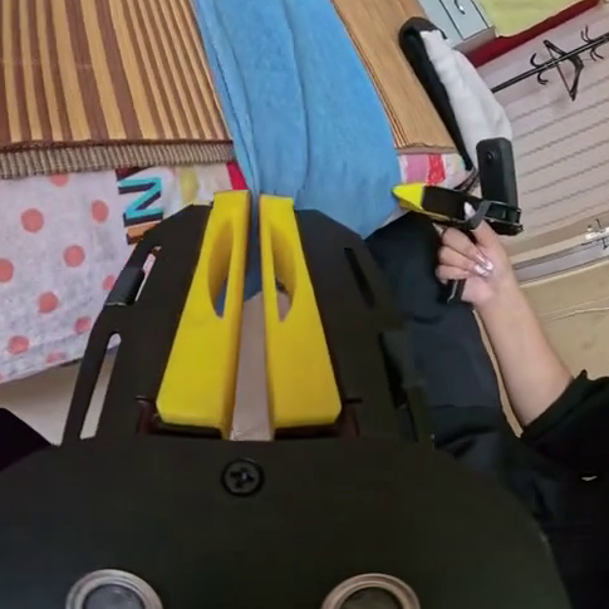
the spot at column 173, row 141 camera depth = 0.182 m
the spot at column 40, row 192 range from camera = 0.128 m
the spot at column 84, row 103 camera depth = 0.137 m
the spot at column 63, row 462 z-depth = 0.051 m
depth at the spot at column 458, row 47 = 1.834 m
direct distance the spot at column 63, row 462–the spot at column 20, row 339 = 0.128 m
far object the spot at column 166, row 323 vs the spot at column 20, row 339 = the spot at column 20, row 339
